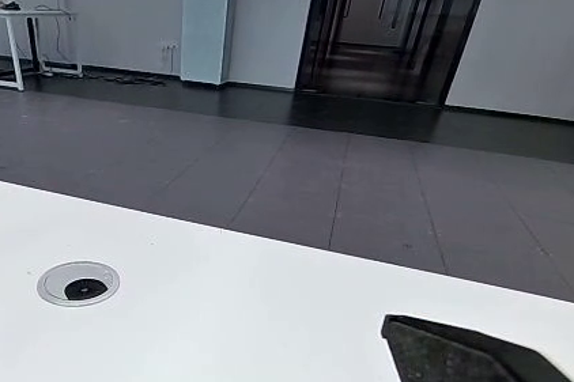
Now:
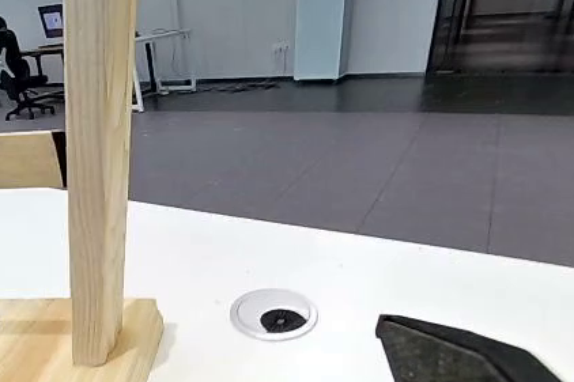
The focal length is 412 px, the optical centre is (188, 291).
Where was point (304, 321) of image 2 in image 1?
[105, 289]
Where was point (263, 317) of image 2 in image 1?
[68, 286]
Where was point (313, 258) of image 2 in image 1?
[130, 237]
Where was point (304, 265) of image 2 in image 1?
[120, 242]
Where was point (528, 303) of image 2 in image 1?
[287, 276]
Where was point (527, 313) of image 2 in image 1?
[283, 283]
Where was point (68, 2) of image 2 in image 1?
out of view
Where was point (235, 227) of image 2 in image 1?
[67, 206]
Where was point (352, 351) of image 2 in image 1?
[140, 313]
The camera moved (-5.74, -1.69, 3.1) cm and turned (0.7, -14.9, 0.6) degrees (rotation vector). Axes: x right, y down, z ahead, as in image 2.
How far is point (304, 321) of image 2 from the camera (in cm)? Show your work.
Match in image 1: (105, 289)
Lens distortion: small
Corrected for the turn = (105, 289) rotated by (-0.7, 14.9, -0.6) degrees = (213, 294)
Parallax in x = 213 − 304 = -91 px
Pixels from centre = 213 − 188 = 25 px
Depth = (focal length × move right − pixels from centre × move ahead) / parallax = (412 × (-5.74) − 25 × 3.1) / (-91) = (-2364.88 − 77.5) / (-91) = -2442.38 / (-91) = 26.8 cm
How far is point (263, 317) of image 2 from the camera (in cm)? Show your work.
Match in image 1: (68, 286)
Lens distortion: small
Corrected for the turn = (68, 286) rotated by (-0.7, 14.9, -0.6) degrees = (178, 292)
Parallax in x = 178 − 263 = -85 px
Pixels from centre = 178 − 188 = -10 px
Depth = (focal length × move right − pixels from centre × move ahead) / parallax = (412 × (-5.74) − (-10) × 3.1) / (-85) = (-2364.88 − (-31)) / (-85) = -2333.88 / (-85) = 27.5 cm
